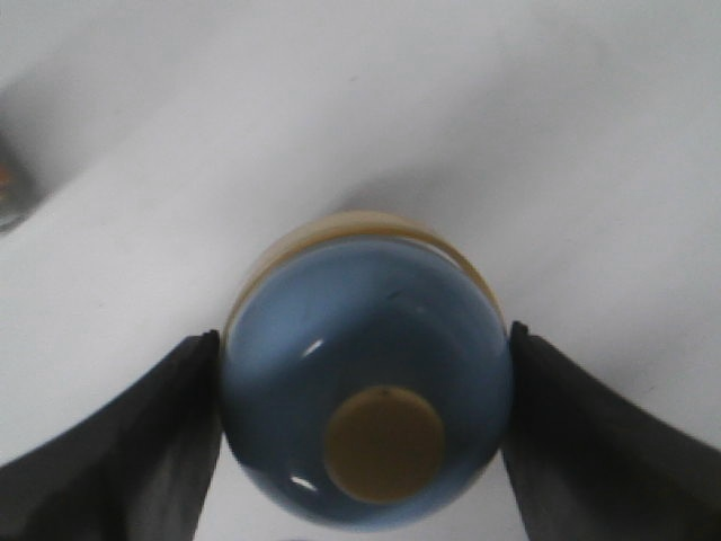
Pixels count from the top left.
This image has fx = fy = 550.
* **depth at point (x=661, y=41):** 7 in
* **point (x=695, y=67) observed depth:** 7 in
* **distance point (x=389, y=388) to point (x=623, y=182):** 5 in
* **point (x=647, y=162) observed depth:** 7 in
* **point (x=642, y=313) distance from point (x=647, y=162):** 2 in
